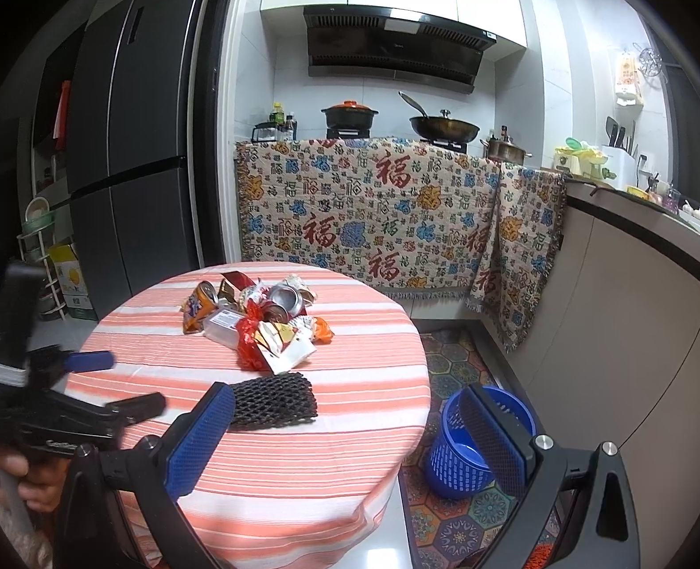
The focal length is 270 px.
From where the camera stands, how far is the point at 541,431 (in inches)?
23.10

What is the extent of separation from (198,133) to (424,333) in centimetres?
120.1

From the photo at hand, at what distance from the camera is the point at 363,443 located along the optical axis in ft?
0.84

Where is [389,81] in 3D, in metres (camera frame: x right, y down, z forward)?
(0.216, -1.121, 1.186)

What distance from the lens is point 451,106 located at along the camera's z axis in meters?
1.24

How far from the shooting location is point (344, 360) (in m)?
0.37

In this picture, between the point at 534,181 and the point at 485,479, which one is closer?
the point at 485,479

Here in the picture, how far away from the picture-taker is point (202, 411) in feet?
0.26

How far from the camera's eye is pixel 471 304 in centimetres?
98.3

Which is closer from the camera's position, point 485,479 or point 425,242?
point 485,479

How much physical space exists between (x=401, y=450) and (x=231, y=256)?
87.0 centimetres

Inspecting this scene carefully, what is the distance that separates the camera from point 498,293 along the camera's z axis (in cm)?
90.1

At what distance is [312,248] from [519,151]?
2.894 ft

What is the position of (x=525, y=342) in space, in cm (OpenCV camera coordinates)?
(58.2, 18.2, 75.4)

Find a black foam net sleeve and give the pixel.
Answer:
[274,400]

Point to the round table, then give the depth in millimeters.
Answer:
[262, 440], 245 millimeters

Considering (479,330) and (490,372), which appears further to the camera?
(479,330)

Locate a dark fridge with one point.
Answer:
(130, 152)

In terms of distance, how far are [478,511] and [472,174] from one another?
1.04 metres

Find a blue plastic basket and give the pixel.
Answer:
(466, 444)

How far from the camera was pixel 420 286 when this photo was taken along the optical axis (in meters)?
1.02

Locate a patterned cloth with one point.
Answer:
(373, 218)
